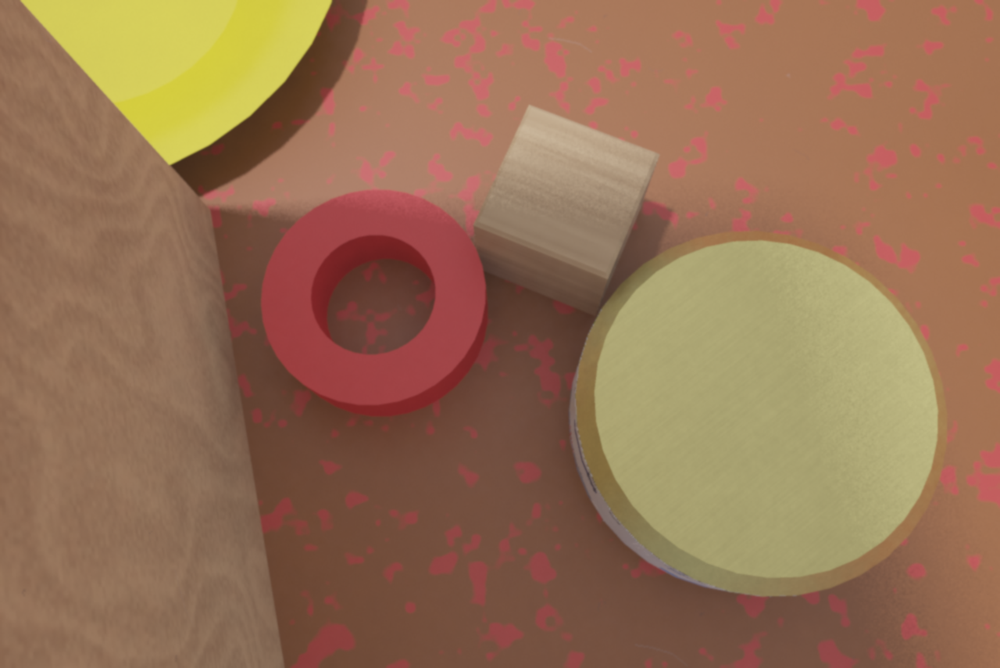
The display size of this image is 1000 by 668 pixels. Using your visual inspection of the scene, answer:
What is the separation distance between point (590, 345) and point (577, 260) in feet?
0.067

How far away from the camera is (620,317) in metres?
0.198

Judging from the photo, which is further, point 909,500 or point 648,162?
point 648,162

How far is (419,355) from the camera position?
21.3 centimetres

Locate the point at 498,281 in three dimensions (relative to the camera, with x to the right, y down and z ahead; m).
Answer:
(0.000, -0.014, 0.237)

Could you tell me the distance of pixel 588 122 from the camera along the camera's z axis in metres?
0.248

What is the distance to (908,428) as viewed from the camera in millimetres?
190

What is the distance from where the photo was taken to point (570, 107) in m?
0.250

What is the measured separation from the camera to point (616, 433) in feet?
0.626

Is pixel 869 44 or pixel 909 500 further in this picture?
pixel 869 44

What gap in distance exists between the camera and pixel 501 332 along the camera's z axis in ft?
0.766

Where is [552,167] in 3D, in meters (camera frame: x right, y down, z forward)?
(0.013, -0.041, 0.207)

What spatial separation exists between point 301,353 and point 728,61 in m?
0.151

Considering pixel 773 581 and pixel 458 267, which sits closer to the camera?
pixel 773 581

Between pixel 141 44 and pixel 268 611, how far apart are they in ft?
0.551

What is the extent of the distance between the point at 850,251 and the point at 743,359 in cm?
6.6

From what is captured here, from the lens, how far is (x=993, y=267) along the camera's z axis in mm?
235

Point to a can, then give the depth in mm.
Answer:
(758, 415), 191 mm
